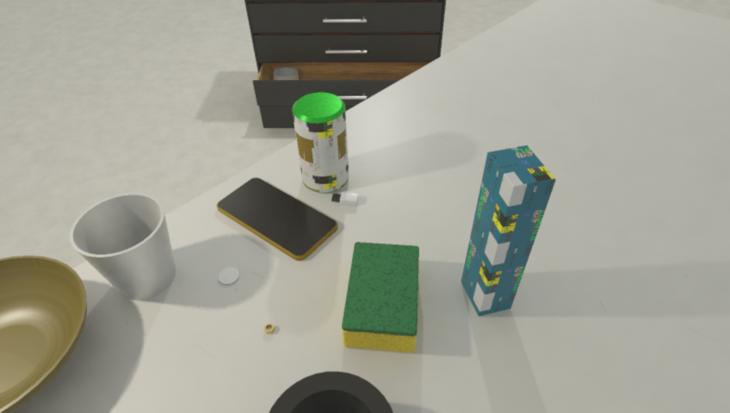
From where the camera stands, is the cup @ <122, 232> or the surface at <470, 202> closer?
[a] the surface at <470, 202>
[b] the cup @ <122, 232>
[b]

Does the gap between the lens and the can @ <322, 141> exceed 0.3 metres?
[a] Yes
[b] No
[a]

From the camera, how far is the phone @ <278, 218>?
[a] 0.61 metres
[b] 0.19 metres
[c] 0.34 metres
[a]

is the box @ <504, 226> closer than 0.27 metres to the camera
[a] No
[b] Yes
[a]

which one closer to camera, the surface at <572, 16> or the surface at <650, 287>?
[a] the surface at <650, 287>
[b] the surface at <572, 16>
[a]

